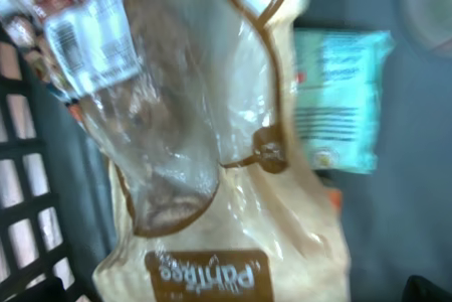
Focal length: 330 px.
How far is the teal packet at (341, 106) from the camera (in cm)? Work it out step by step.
Actual size ≈ 7.0 cm
Endpoints: (340, 169), (344, 33)
Size in pixels = sqrt((344 - 340)^2 + (169 - 33)^2) = 136 px
Depth = focal length * actual size / size in pixels = 330 * 7.0 / 136 = 17.0 cm
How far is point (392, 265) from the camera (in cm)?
21.2
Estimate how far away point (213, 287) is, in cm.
17.9
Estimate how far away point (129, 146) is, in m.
0.176
